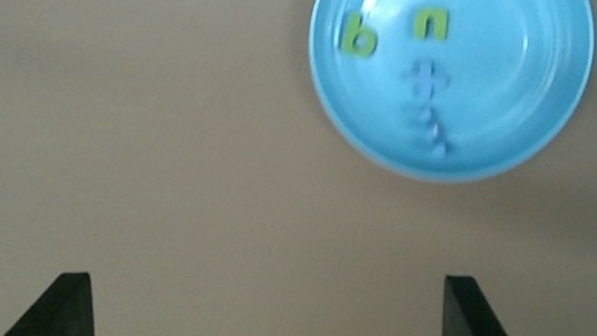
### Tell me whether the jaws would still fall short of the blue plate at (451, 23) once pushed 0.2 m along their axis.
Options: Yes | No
Yes

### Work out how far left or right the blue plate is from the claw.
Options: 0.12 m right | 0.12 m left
0.12 m right

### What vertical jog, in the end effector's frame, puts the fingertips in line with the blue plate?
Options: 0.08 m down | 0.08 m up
0.08 m up

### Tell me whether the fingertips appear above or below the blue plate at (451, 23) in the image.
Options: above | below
below

